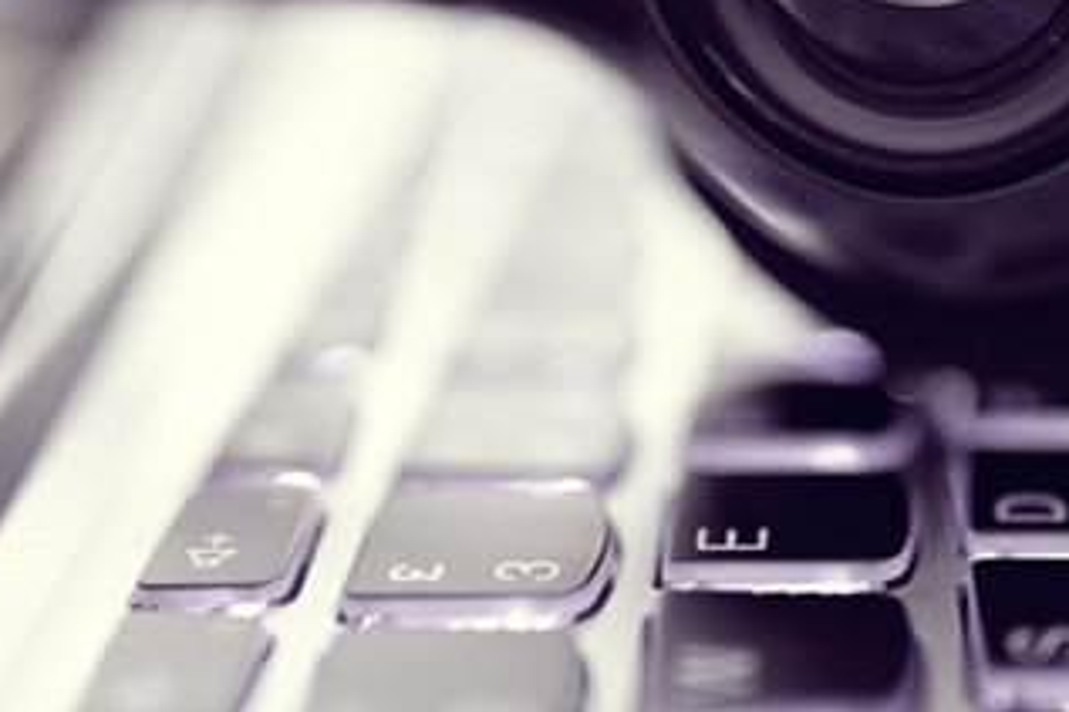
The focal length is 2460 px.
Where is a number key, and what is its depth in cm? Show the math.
Pixel: (480, 558)
Opposite edges: (345, 582), (612, 548)
Size in the image = √((612 − 345)² + (582 − 548)²) = 269 px
True size ≈ 1.5 cm
Distance from the camera = focal length × true size / size in the image = 2460 × 1.5 / 269 = 13.7 cm
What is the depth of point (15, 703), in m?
0.132
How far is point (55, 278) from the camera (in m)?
0.170
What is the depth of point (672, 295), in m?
0.171
